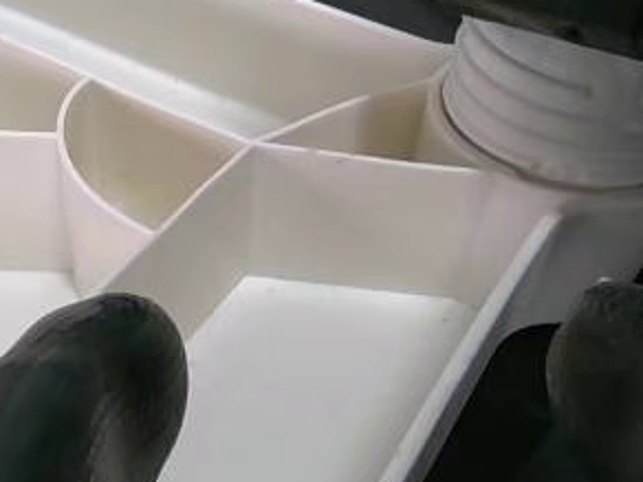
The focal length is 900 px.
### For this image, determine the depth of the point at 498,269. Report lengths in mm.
164 millimetres

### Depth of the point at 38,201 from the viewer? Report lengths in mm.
161 millimetres

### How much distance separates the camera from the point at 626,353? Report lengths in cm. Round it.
8 centimetres

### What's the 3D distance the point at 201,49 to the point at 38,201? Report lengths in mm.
63 millimetres

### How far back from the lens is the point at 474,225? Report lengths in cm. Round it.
16 centimetres

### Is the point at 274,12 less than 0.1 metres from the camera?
no

